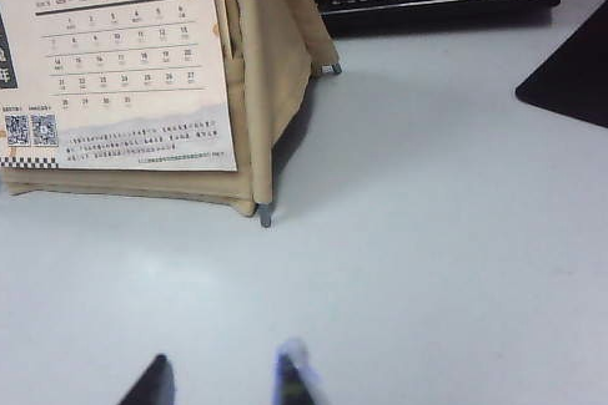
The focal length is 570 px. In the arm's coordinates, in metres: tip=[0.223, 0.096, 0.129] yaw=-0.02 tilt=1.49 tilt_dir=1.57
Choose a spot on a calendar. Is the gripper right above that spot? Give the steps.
Calendar: at (269, 29)
Where the gripper would land: below the image
Gap right in the image ≈ -0.007 m
Gap up in the image ≈ 0.201 m
Image right, in the arm's axes = (cos(yaw), sin(yaw)) = (cos(-0.02), sin(-0.02)) = (1.000, -0.020)
Image up, in the arm's axes = (-sin(yaw), cos(yaw)) = (0.020, 1.000)
Move = gap right · image right + gap up · image up = -0.007 · (1.000, -0.020) + 0.201 · (0.020, 1.000) = (-0.003, 0.201) m
Goal = tip + move = (0.223, 0.096) + (-0.003, 0.201) = (0.220, 0.297) m
Length of the move = √((-0.003)² + 0.201²) = 0.201 m
Lined up (within 0.02 m)? 0.201 ≥ 0.02, so no
